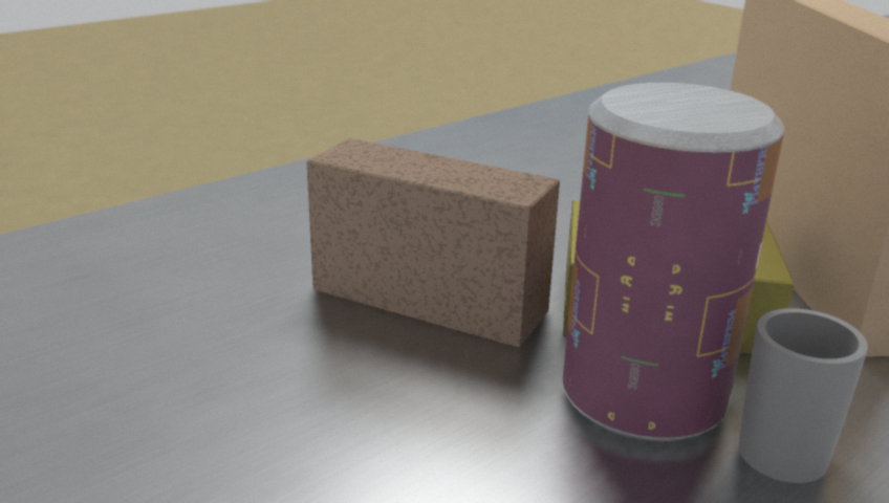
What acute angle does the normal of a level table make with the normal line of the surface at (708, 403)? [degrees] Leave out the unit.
90
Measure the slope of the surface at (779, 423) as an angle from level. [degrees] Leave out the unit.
87
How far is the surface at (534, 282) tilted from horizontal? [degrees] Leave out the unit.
90
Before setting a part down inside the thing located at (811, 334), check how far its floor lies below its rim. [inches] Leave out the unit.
2.0
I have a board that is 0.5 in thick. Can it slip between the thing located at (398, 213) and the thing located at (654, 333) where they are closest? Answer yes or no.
yes
